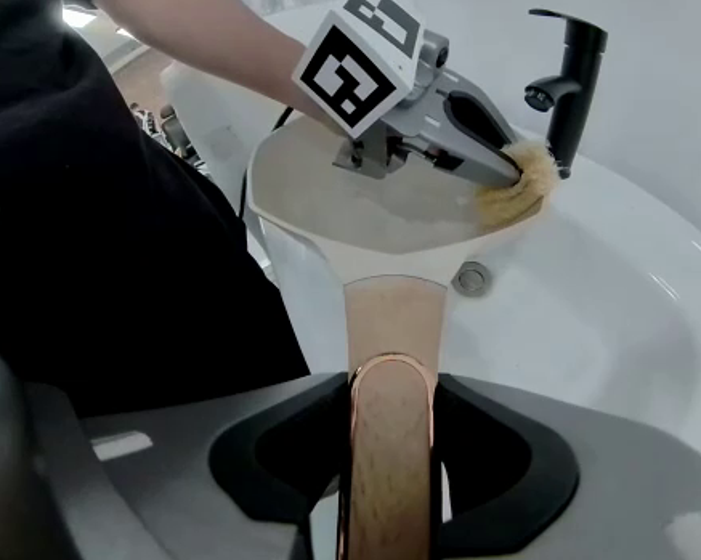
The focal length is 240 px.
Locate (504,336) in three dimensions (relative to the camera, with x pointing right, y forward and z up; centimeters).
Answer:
(16.8, 23.2, -6.6)

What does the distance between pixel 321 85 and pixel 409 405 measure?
184mm

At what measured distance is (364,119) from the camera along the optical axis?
14.0 centimetres

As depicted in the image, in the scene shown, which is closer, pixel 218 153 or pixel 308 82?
pixel 308 82

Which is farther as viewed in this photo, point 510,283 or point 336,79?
point 510,283

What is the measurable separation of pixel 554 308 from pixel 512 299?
49mm

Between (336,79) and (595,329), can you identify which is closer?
(336,79)

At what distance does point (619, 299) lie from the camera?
0.535 feet

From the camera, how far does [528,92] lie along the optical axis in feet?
0.440

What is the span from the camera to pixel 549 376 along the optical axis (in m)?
0.193

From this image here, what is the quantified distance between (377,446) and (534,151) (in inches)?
8.68

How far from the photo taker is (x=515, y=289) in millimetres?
239

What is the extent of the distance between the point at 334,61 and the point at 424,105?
0.074m

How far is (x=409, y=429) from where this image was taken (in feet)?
0.254

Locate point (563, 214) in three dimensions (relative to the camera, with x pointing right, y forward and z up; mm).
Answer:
(245, 207, 74)

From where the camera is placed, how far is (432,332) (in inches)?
3.99

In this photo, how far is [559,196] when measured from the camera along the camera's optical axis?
0.704 ft

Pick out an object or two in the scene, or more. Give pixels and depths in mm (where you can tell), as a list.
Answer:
- tan scrubber [530, 174]: 151 mm
- beige pan [366, 201]
- white sink [652, 339]
- black faucet [575, 79]: 126 mm
